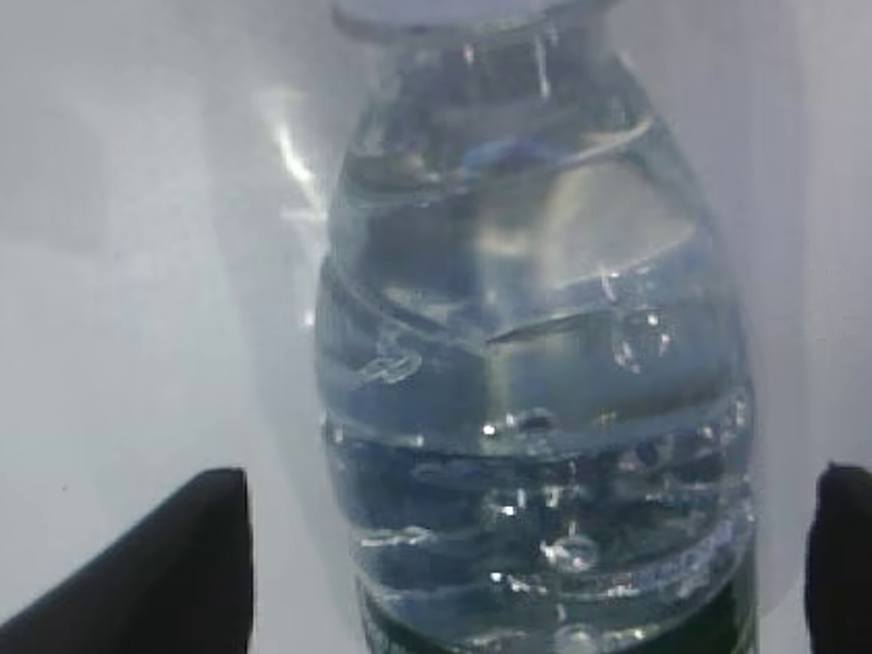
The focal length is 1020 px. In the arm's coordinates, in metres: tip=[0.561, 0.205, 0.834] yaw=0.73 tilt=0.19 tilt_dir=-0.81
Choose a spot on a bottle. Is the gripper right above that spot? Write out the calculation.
Bottle: at (538, 391)
Spot straight below the gripper: (535, 539)
Gap right in the picture: about 0.000 m
Gap up in the picture: about 0.015 m
Picture right, in the arm's axes = (cos(yaw), sin(yaw)) = (cos(0.73), sin(0.73)) = (0.745, 0.667)
Picture up, in the arm's axes = (-sin(yaw), cos(yaw)) = (-0.667, 0.745)
Move = gap right * picture right + gap up * picture up = 0.000 * (0.745, 0.667) + 0.015 * (-0.667, 0.745) = (-0.010, 0.011) m
Goal = tip + move = (0.561, 0.205) + (-0.010, 0.011) = (0.551, 0.216) m
Length of the move = sqrt((-0.010)^2 + 0.011^2) = 0.015 m
Lined up (within 0.02 m)? 0.015 < 0.02, so yes
